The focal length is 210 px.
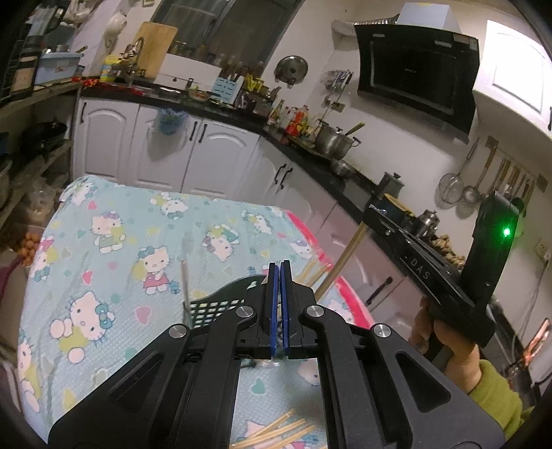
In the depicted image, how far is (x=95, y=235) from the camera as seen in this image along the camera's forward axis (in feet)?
1.088

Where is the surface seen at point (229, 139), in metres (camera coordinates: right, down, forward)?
(-0.299, -0.526, 1.297)

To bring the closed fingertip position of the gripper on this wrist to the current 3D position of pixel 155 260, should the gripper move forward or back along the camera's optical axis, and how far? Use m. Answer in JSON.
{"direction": "forward", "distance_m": 0.247}

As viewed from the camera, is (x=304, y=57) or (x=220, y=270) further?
(x=304, y=57)

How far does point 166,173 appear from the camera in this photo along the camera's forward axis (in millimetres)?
1262

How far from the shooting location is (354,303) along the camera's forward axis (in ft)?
1.761

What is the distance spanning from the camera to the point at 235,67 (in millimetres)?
1453

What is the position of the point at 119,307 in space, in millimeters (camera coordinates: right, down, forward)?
(-258, 145, 260)

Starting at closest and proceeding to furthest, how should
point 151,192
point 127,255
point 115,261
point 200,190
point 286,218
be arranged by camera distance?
point 115,261, point 127,255, point 151,192, point 286,218, point 200,190

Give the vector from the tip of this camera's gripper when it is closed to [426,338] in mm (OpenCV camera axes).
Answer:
(140, 75, 6)

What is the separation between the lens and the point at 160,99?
37.25 inches

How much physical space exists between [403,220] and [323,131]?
2.447ft

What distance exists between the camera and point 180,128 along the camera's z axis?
1.111 m

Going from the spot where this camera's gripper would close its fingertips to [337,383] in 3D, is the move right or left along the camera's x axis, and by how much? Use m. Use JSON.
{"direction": "right", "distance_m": 0.018}

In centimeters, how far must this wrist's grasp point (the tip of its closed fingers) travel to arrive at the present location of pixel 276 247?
47.3

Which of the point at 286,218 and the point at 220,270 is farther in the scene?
the point at 286,218

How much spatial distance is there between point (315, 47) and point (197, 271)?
7.054 feet

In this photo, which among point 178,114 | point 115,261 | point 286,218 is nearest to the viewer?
point 115,261

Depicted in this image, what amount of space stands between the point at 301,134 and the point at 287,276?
1.683 metres

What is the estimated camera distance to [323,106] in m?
1.676

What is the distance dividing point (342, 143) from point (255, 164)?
1.907 ft

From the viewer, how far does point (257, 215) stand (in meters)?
0.701

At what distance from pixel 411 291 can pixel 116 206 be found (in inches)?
33.41

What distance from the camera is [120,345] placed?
212 mm

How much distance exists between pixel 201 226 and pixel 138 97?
98.7 cm

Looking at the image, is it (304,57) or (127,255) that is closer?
(127,255)

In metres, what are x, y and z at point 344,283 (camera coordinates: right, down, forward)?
(0.207, 0.191, 0.600)
